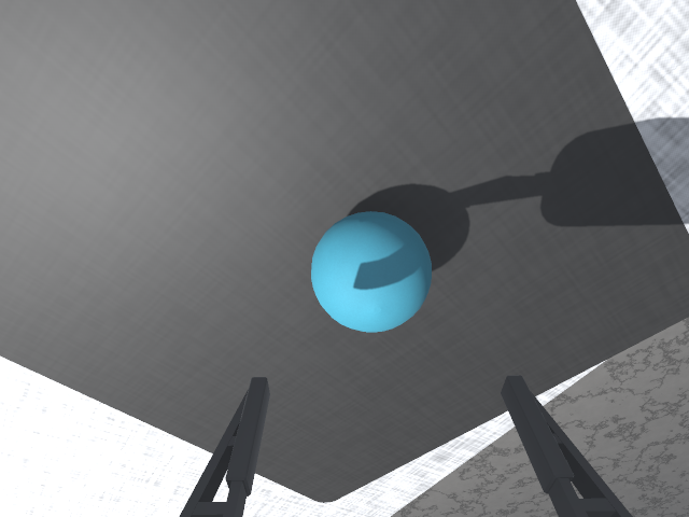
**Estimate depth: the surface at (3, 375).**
around 28.0 cm

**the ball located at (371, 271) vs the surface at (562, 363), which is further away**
the surface at (562, 363)

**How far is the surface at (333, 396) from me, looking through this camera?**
around 30.6 cm

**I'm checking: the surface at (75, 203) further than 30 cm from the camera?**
no

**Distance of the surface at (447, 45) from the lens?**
around 17.2 cm

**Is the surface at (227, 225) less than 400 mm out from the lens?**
yes

